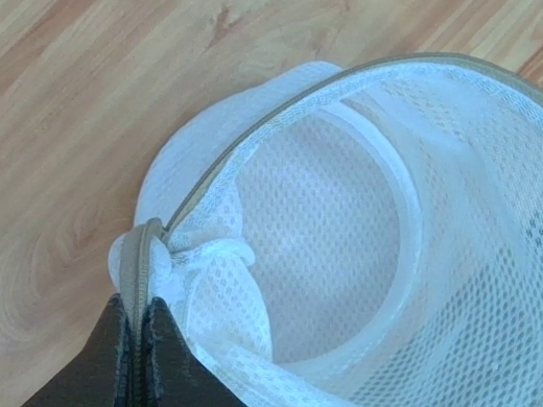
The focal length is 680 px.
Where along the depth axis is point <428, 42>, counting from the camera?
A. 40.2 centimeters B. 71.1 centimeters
A. 40.2 centimeters
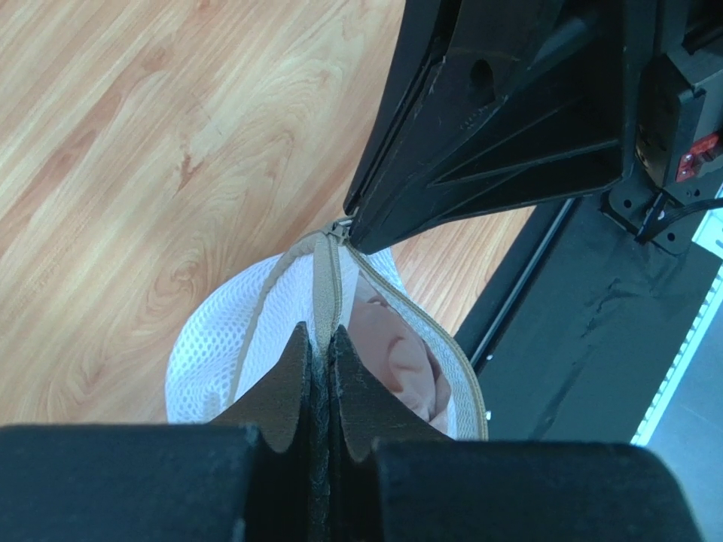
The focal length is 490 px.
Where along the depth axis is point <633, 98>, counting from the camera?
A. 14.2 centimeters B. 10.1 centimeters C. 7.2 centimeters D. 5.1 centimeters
B. 10.1 centimeters
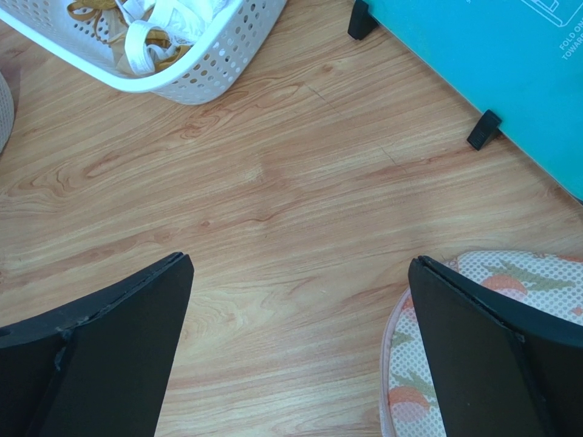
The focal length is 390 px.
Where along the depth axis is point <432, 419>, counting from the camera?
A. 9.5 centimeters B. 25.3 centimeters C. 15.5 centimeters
B. 25.3 centimeters
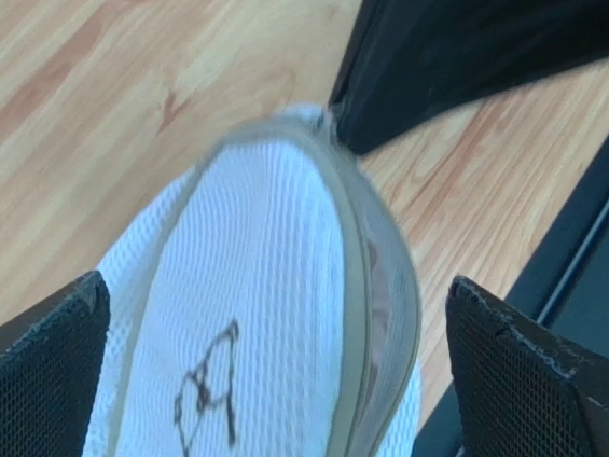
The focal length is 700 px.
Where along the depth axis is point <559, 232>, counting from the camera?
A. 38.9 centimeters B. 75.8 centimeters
A. 38.9 centimeters
